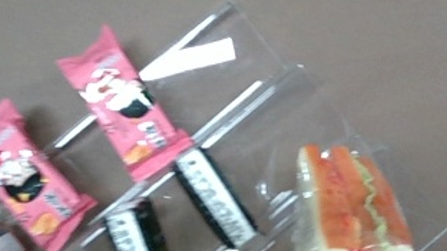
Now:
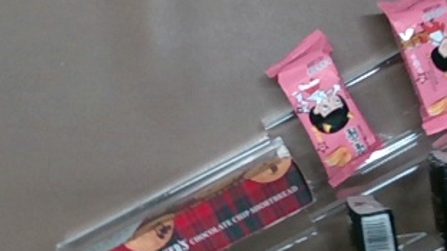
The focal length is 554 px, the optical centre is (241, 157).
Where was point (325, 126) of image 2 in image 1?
[22, 196]
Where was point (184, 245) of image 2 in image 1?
out of view
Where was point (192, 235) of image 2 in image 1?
out of view
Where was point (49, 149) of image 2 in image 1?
out of view
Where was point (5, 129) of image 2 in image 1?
out of view
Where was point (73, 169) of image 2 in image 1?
out of view
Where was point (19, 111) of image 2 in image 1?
out of view
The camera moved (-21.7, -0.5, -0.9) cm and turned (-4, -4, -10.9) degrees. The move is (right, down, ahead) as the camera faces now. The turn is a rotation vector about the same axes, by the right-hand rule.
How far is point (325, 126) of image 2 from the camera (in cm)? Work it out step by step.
In image 1: (22, 196)
Lens distortion: small
Corrected for the turn = (22, 196) rotated by (4, 4, 10.9) degrees = (66, 120)
Disparity in x = 66 − 325 = -259 px
Pixels from centre = 66 − 241 = -175 px
Depth = (focal length × move right − pixels from centre × move ahead) ÷ disparity = (554 × (-21.7) − (-175) × (-0.9)) ÷ (-259) = (-12021.8 − 157.5) ÷ (-259) = -12179.3 ÷ (-259) = 47.0 cm
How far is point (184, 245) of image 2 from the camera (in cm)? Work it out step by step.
In image 1: out of view, so can't triangulate
Depth by eye ≈ 43.3 cm
